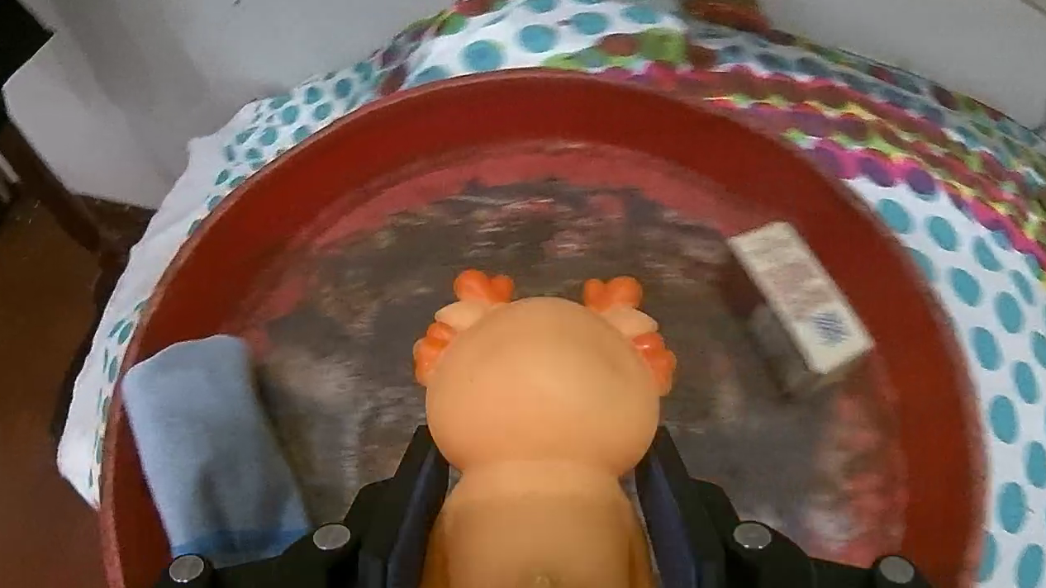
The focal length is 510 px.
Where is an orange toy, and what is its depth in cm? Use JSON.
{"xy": [544, 410], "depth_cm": 9.2}
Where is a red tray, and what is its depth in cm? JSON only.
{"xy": [949, 376], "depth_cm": 14.5}
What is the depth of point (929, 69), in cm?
29.6
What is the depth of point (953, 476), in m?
0.13
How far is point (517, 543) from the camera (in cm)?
7.8
